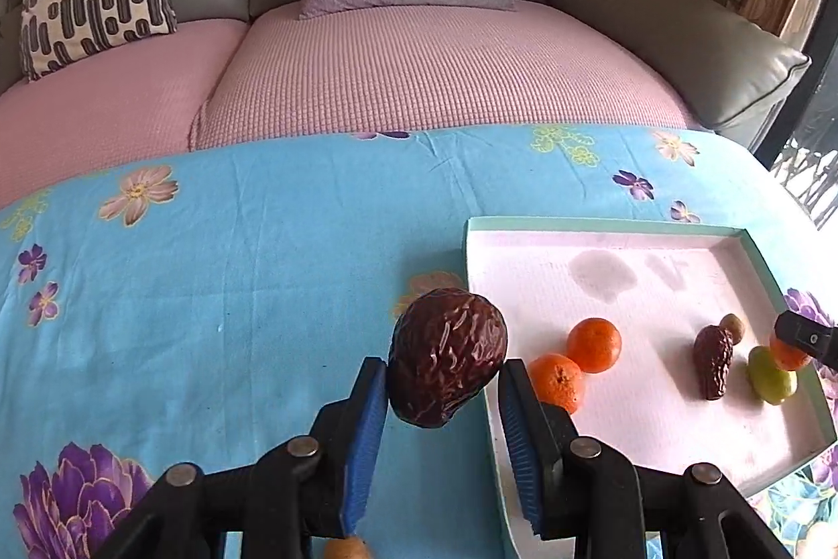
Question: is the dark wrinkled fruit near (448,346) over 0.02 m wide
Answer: Yep

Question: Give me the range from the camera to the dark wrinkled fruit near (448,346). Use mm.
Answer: 111 mm

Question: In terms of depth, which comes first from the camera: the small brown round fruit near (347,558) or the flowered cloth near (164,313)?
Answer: The small brown round fruit

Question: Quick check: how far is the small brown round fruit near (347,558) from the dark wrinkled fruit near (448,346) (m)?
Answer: 0.138 m

